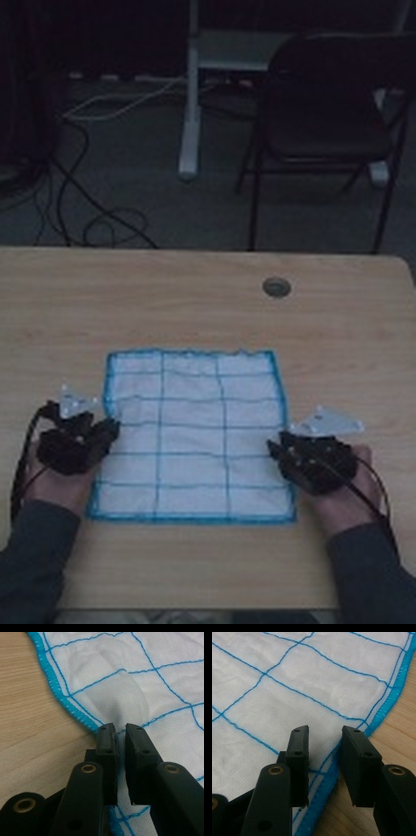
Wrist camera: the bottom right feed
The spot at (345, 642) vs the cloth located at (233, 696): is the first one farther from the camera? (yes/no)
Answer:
Yes.
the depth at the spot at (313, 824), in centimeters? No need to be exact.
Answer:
Roughly 10 cm.
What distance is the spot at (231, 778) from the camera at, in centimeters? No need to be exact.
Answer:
Roughly 11 cm.
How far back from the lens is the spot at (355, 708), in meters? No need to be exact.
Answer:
Roughly 0.13 m.
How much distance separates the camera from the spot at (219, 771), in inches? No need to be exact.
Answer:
Roughly 4 in.
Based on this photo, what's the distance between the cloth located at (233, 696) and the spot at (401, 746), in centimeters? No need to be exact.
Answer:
Roughly 12 cm.
